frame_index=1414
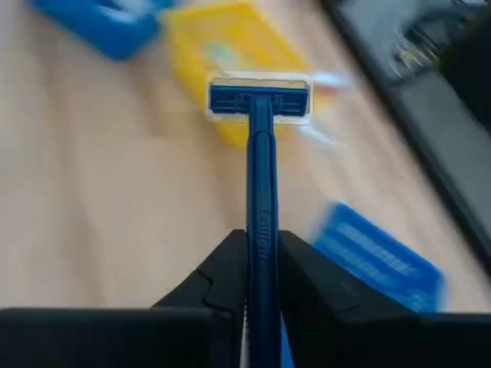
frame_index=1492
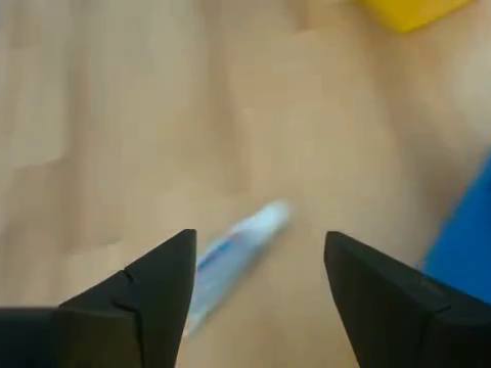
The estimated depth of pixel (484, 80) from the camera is 0.256 meters.
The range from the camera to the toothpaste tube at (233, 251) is 0.198 meters.
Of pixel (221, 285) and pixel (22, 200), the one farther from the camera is pixel (22, 200).
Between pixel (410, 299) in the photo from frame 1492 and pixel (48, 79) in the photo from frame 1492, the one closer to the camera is pixel (410, 299) in the photo from frame 1492.
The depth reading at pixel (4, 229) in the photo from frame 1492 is 0.234 meters.
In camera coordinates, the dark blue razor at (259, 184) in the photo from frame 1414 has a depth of 0.109 meters.
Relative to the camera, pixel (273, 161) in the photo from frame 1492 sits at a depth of 0.241 meters.
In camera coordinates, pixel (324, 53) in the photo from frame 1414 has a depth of 0.465 meters.
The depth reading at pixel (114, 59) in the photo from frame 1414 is 0.335 meters.
